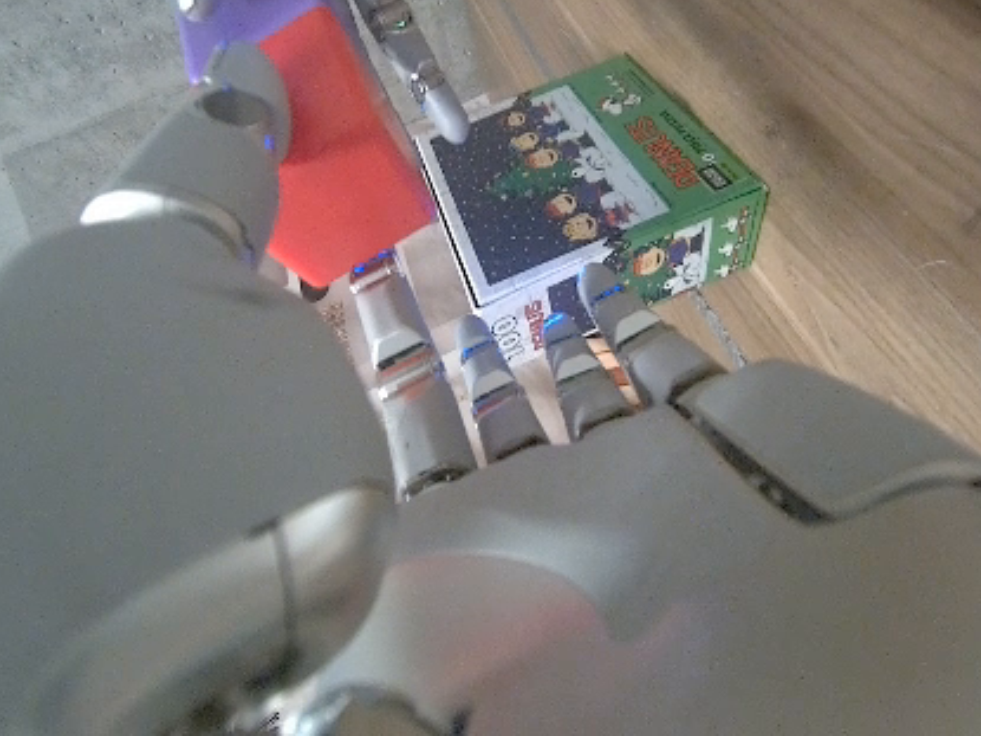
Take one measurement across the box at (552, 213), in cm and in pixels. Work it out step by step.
Physical size ≈ 14.9 cm
Endpoints: (456, 251), (724, 147)
Size in the image = √((724 − 456)² + (251 − 147)²) = 287 px
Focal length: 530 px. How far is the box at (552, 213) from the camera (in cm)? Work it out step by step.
Distance from the camera = focal length × physical size ÷ size in the image = 530 × 14.9 ÷ 287 = 27.5 cm
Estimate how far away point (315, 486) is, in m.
0.043
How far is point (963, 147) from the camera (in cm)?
16.0
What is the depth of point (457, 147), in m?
0.324
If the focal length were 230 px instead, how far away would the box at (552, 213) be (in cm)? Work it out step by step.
Distance from the camera = focal length × physical size ÷ size in the image = 230 × 14.9 ÷ 287 = 11.9 cm
